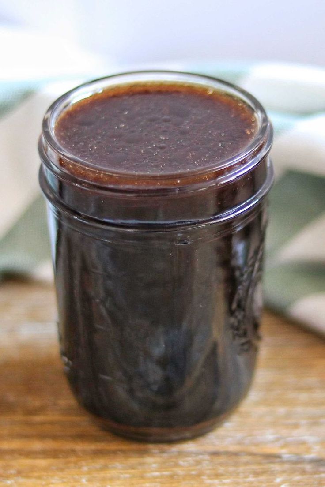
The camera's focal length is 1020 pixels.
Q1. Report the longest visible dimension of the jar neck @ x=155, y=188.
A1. 70 millimeters

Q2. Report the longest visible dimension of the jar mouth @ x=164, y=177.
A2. 70 millimeters

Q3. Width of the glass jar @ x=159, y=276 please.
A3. 66 millimeters

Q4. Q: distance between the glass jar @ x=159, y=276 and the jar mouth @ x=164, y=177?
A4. 34 millimeters

